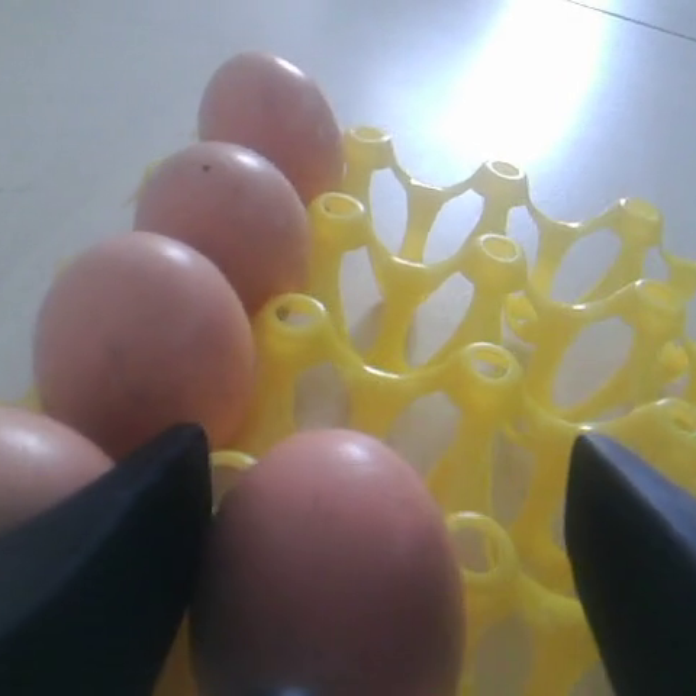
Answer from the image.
Query: Looking at the image, how far left or right of the fingertips is the brown egg located at (x=325, y=567)?
Result: left by 0.012 m
Query: i need the depth for the brown egg located at (x=325, y=567)
Result: 0.095 m
